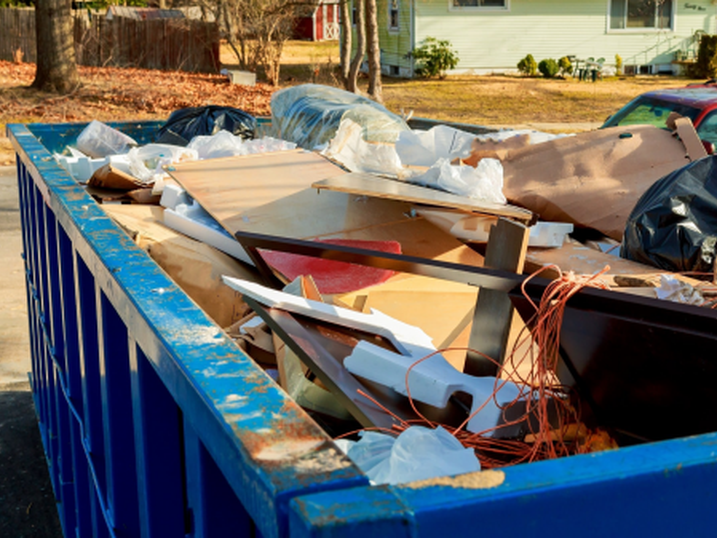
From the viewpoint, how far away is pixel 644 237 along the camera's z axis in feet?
10.0

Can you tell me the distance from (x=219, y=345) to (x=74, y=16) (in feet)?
80.7

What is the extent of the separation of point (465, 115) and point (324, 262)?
1488 cm

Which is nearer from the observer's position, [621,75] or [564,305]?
[564,305]

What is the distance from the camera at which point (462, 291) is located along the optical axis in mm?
2730

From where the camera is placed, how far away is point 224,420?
1029mm

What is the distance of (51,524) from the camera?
3400mm

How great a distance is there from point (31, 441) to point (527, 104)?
1650 centimetres

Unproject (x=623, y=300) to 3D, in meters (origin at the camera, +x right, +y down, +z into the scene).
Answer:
(0.52, 0.06, 1.57)

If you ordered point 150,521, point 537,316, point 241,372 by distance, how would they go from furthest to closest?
point 537,316, point 150,521, point 241,372

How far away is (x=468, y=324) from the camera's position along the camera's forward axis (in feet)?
8.34

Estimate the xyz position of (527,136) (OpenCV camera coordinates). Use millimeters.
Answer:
(865, -678, 4121)

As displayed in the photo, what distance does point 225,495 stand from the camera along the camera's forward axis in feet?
3.73

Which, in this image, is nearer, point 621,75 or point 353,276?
point 353,276

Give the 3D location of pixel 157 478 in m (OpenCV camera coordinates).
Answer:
(-0.37, 0.38, 1.50)

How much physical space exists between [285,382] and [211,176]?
1.70 meters

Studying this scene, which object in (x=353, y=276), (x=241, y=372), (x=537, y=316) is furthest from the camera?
(x=353, y=276)

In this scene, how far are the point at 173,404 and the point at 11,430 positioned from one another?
311cm

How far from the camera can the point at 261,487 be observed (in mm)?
887

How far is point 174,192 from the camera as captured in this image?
11.7ft

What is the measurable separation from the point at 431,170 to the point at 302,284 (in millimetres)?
1296

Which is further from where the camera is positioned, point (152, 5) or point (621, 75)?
point (152, 5)

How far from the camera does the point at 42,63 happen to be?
17.0 m
